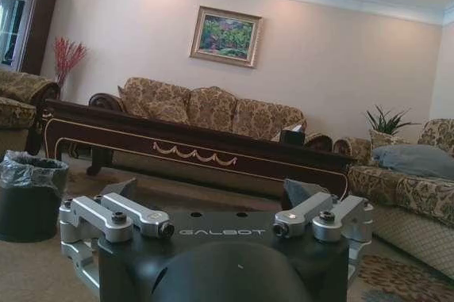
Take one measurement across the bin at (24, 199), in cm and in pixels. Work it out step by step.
Physical size ≈ 33.6 cm
Endpoints: (16, 242), (33, 156)
Size in pixels = √((33 - 16)² + (242 - 156)²) = 88 px
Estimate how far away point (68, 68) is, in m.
3.73
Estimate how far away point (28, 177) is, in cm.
104.7
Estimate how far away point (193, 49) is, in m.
3.83
